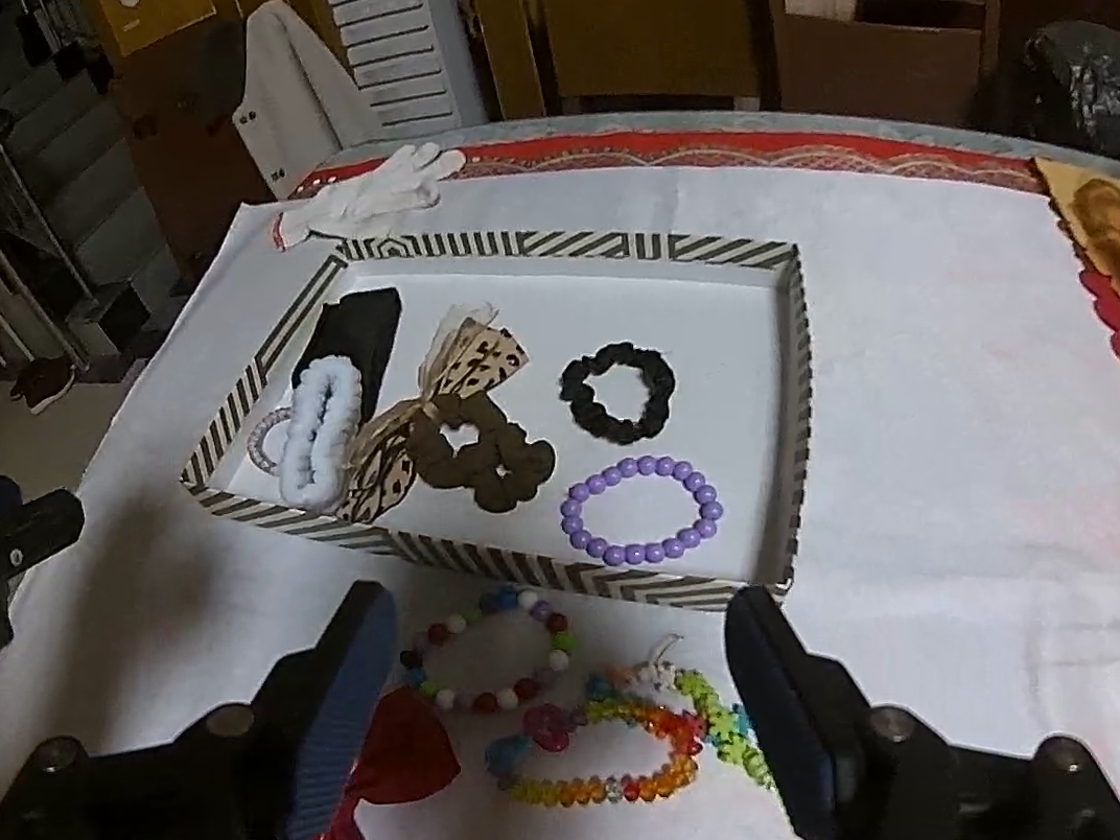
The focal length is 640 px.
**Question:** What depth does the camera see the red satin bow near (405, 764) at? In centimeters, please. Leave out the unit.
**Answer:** 22.2

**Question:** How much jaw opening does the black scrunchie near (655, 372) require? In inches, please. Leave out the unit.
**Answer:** 2.3

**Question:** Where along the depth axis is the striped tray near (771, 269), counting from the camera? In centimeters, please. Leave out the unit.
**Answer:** 37.7

